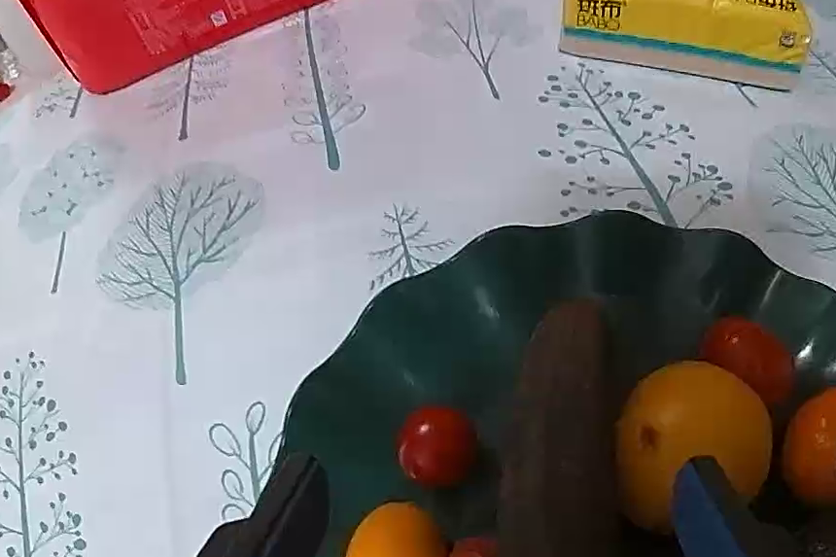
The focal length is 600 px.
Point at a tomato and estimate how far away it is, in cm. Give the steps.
Location: (438, 446)
Edge pixels: (437, 406), (437, 487)
Apparent span = 487 - 406 = 81 px
True span ≈ 2.7 cm
Depth = focal length · true span / apparent span = 600 · 2.7 / 81 = 20.0 cm
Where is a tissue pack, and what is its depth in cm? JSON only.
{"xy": [682, 9], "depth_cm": 26.9}
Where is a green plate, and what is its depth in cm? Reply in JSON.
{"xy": [400, 325], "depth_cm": 21.4}
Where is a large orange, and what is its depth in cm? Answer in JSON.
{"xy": [692, 441], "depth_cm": 15.8}
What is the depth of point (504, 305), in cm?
22.3
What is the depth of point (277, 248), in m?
0.261
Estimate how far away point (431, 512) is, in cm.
19.9
